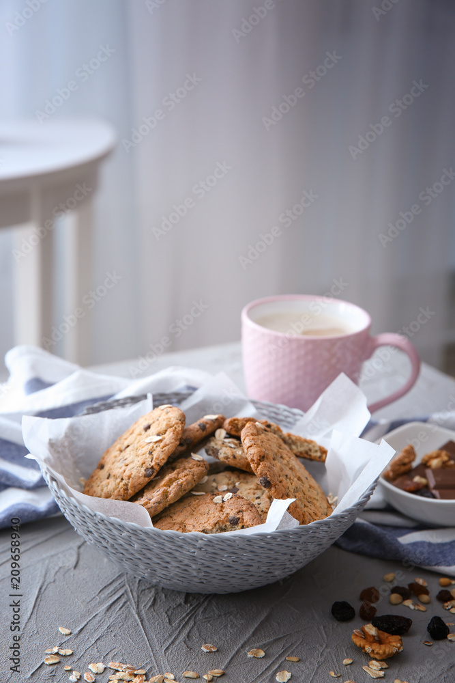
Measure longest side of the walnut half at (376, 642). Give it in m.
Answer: 0.029m.
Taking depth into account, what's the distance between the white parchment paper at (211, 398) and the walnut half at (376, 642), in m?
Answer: They're about 0.210m apart.
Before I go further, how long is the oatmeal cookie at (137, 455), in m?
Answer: around 0.071m
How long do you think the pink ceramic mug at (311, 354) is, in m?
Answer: Best guess, 0.132m.
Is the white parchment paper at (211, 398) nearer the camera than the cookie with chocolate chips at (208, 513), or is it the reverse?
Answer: The cookie with chocolate chips is closer.
